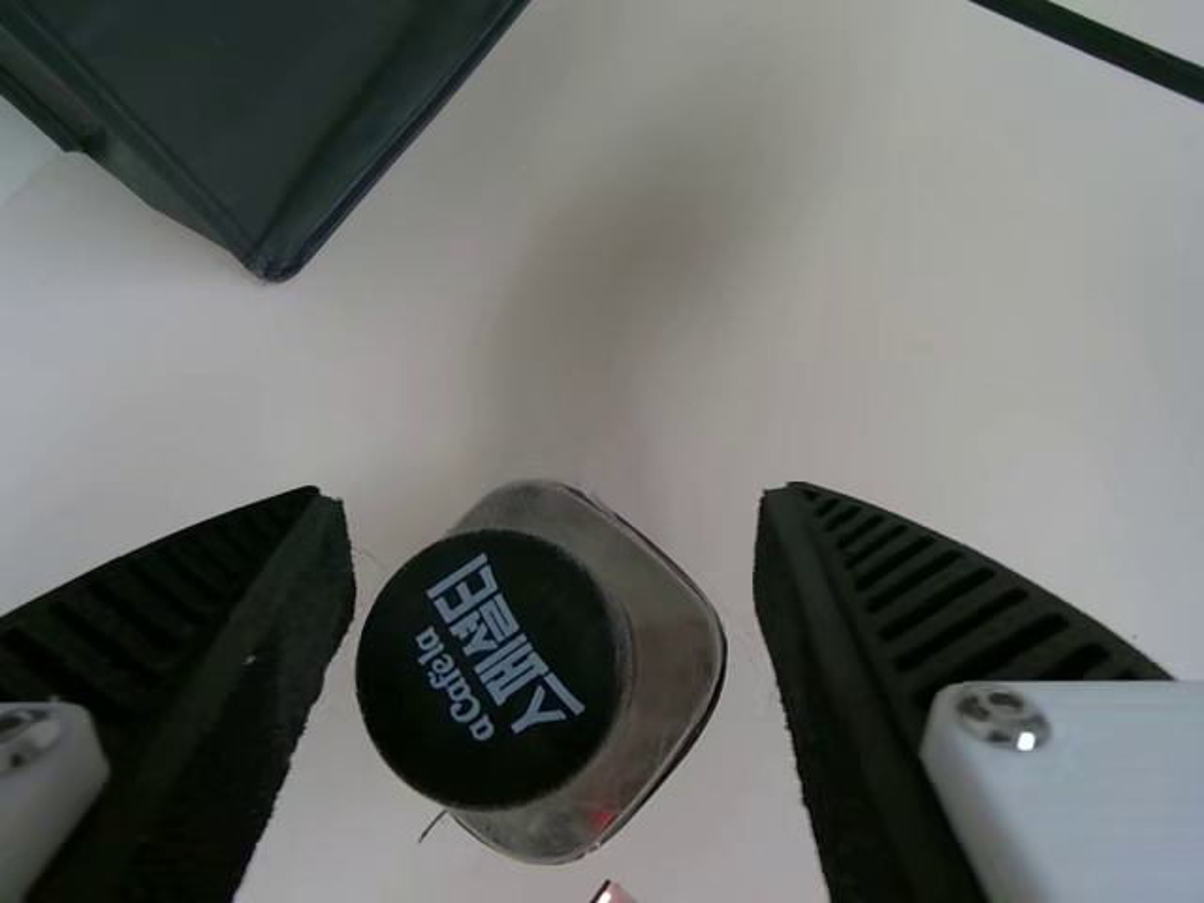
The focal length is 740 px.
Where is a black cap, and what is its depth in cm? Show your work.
Location: (491, 663)
Endpoints: (414, 557), (564, 783)
Size in the image = sqrt((564 - 414)^2 + (783 - 557)^2) = 271 px
Real size ≈ 3.8 cm
Depth = focal length * real size / size in the image = 740 * 3.8 / 271 = 10.4 cm
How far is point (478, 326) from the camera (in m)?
0.293
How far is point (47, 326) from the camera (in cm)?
30.5
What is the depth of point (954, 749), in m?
0.065
